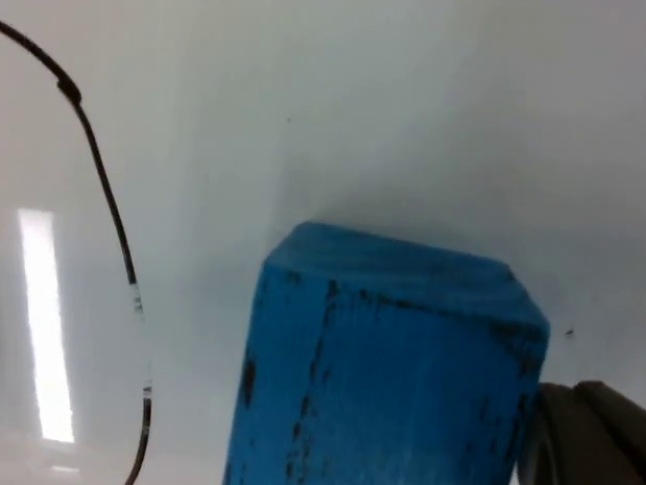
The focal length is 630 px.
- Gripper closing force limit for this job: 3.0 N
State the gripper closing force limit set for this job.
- 3.0 N
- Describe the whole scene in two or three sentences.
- A blue block with dark smudges and streaks rests against a glossy white surface, with a dark gripper part visible at the lower right. A black line with a gap in it curves down the left side. A bright strip of reflected light shows at the far left.
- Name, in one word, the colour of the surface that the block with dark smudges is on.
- White
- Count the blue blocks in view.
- There is one blue block.
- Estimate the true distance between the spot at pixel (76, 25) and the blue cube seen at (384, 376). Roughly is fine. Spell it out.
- eleven centimetres
